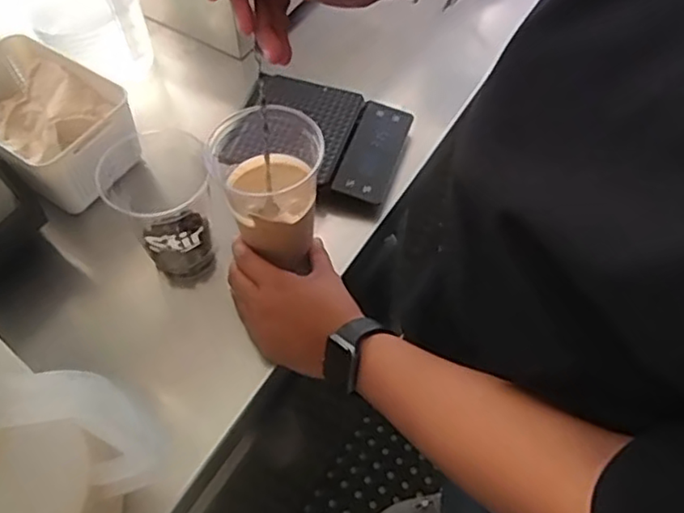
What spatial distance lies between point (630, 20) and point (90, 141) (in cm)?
47.5

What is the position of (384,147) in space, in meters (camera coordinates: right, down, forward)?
(0.045, -0.115, 0.664)

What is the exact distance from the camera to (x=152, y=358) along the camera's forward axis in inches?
43.01

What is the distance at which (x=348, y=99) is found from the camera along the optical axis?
68.5cm

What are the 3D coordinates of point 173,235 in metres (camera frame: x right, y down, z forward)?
(-0.145, -0.018, 0.542)

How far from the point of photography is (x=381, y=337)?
0.497 m

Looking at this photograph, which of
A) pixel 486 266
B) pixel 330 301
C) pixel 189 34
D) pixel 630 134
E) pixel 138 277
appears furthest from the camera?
pixel 138 277

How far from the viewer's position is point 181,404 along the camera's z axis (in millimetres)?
1121

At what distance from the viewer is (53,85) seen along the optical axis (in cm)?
64.8

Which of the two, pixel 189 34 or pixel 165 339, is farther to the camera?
pixel 165 339

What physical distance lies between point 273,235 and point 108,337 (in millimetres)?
586

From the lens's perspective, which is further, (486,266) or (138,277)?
(138,277)

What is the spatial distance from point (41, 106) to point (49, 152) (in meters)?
0.092

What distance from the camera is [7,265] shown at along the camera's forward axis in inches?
23.11

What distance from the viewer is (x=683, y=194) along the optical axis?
8.51 inches

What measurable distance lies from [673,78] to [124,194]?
528mm

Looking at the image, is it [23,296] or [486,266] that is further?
[23,296]

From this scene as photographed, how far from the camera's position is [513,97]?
36.7 centimetres

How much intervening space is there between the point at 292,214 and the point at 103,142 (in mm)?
221

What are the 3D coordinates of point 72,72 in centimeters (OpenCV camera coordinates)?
(-27.9, -19.0, 64.8)

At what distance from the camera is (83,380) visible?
31.9cm

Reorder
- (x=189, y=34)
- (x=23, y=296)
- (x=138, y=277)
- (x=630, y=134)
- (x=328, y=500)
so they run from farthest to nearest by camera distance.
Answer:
(x=328, y=500) → (x=138, y=277) → (x=189, y=34) → (x=23, y=296) → (x=630, y=134)

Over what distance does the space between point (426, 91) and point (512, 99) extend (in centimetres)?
76.6
